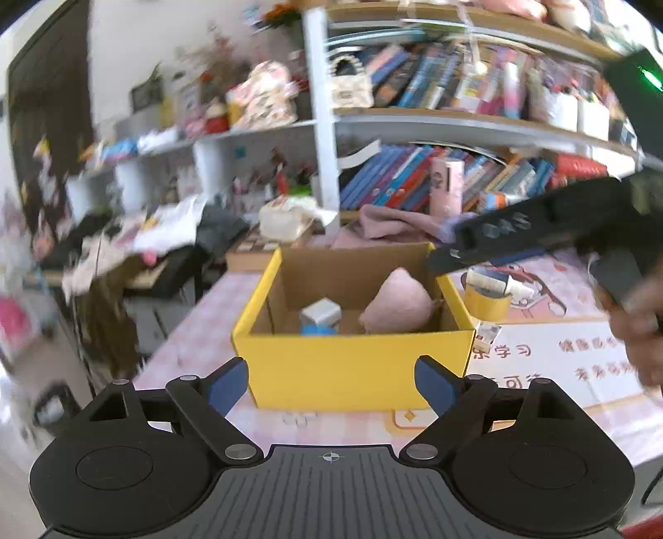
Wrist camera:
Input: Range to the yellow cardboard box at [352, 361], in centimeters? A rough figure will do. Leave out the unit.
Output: 29
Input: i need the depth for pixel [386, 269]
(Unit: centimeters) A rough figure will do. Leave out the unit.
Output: 47
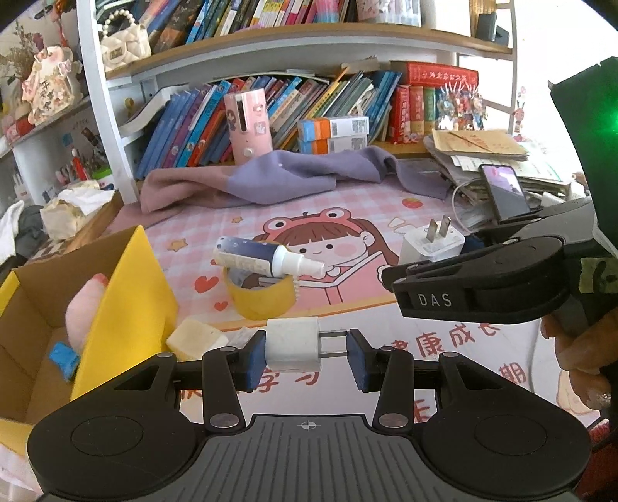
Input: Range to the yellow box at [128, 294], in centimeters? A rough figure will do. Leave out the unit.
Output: 21
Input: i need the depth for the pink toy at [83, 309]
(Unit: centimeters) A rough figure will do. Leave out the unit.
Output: 20
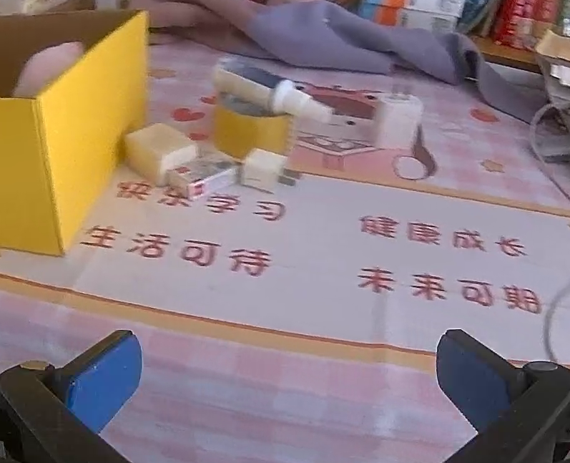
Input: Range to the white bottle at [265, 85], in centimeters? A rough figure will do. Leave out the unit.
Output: 45
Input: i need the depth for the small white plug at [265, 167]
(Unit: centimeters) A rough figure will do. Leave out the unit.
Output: 43
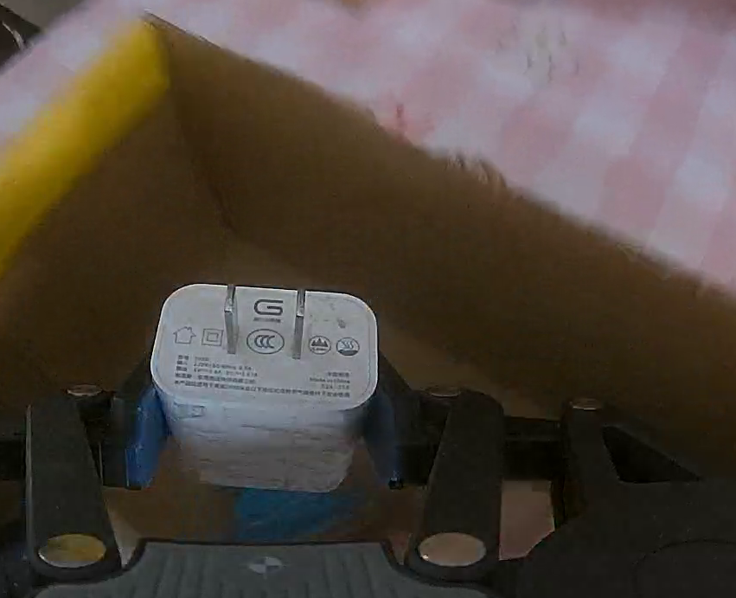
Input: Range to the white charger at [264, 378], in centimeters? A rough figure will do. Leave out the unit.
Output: 11
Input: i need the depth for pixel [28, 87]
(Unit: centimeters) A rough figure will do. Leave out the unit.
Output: 31
